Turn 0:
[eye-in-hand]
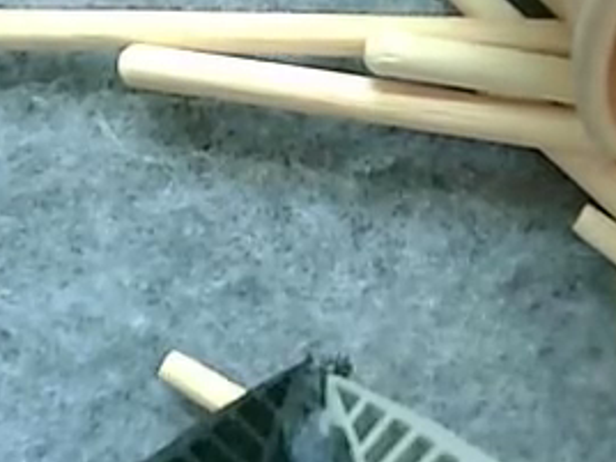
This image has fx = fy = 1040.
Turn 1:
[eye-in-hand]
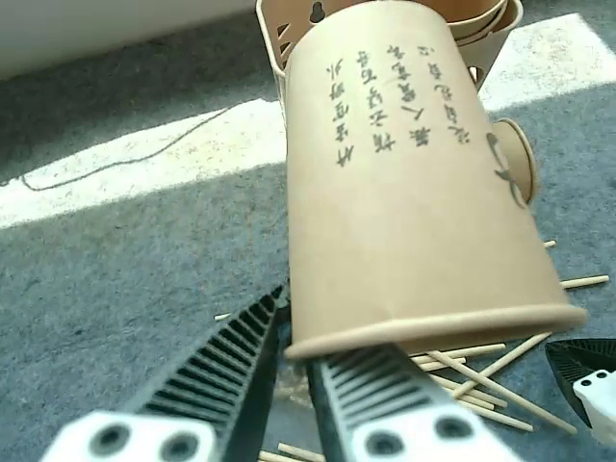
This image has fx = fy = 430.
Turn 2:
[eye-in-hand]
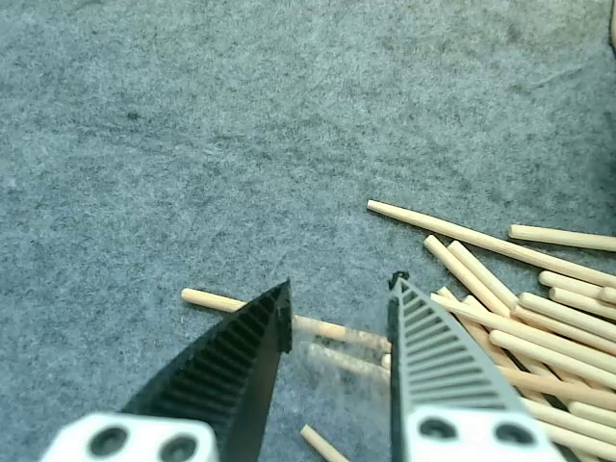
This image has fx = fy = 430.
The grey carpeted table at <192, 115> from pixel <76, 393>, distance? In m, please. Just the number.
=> 0.129
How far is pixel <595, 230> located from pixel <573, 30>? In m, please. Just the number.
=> 0.091
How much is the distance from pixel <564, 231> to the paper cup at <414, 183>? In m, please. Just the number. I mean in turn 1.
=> 0.330
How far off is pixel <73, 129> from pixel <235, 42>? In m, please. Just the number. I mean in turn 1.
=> 0.185
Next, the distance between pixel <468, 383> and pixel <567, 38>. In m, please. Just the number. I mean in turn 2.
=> 0.178
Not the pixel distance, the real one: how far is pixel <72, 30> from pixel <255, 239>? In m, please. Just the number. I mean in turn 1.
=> 0.287
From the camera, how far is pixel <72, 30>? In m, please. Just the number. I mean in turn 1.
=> 0.435
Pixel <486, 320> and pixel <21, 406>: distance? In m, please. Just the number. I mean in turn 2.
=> 0.193
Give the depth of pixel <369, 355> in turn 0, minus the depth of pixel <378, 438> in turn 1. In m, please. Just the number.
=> 0.064
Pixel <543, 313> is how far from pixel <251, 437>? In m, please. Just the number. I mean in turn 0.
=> 0.043
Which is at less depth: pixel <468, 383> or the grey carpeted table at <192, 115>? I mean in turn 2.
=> pixel <468, 383>
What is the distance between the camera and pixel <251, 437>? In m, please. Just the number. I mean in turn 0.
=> 0.117
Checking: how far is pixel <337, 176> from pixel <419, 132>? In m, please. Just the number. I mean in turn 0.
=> 0.013
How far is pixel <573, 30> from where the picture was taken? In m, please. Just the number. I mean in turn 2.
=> 0.194
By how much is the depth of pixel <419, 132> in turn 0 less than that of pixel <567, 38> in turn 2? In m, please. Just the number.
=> 0.054
